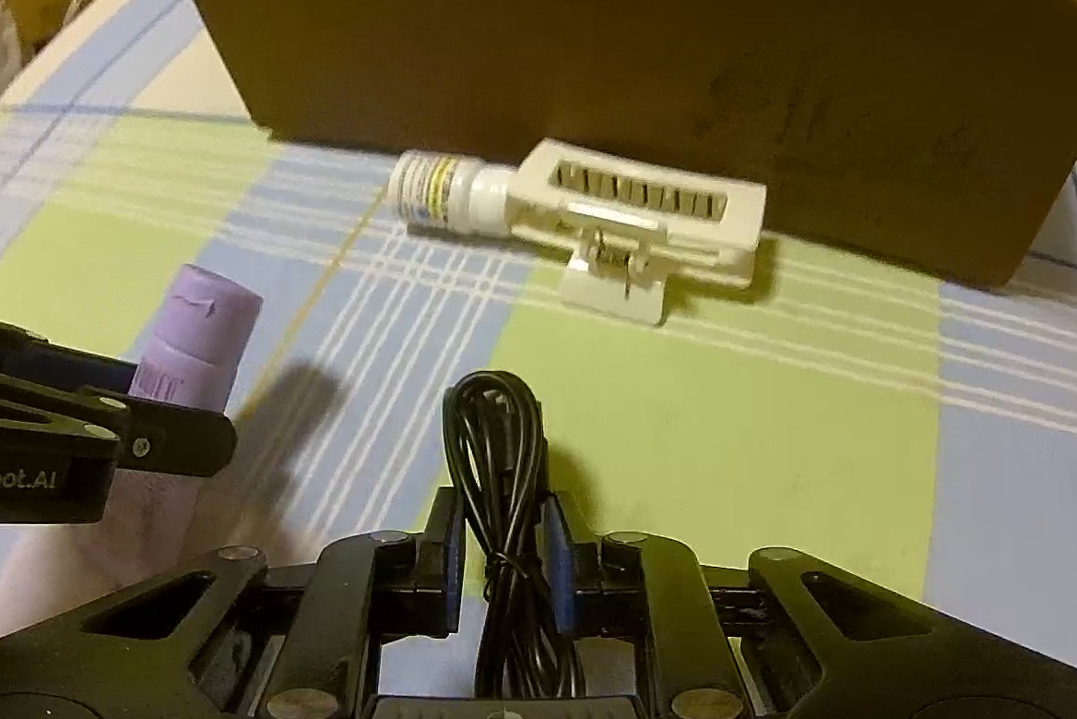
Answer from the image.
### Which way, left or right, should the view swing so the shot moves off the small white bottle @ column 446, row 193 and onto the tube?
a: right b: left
b

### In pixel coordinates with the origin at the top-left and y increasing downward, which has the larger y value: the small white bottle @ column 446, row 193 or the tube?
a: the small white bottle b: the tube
b

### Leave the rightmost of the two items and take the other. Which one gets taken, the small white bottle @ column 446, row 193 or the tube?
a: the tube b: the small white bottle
a

